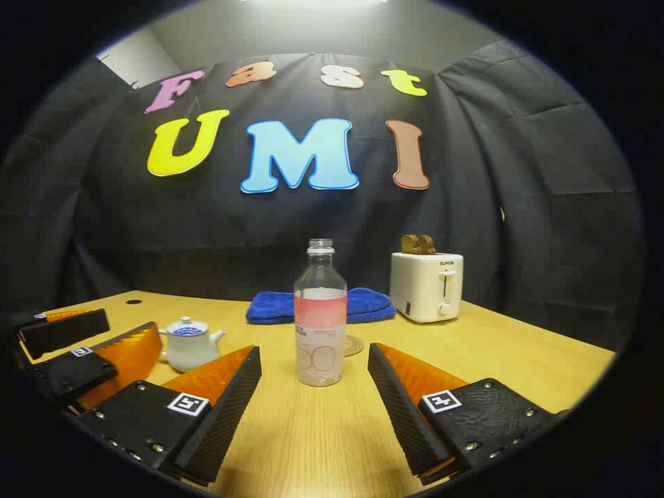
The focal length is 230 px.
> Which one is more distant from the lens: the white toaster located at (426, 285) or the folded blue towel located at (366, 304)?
The folded blue towel.
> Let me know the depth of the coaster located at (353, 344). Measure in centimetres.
33.9 cm.
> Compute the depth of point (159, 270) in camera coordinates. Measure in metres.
0.568 m.
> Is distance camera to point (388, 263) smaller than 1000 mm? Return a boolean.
True
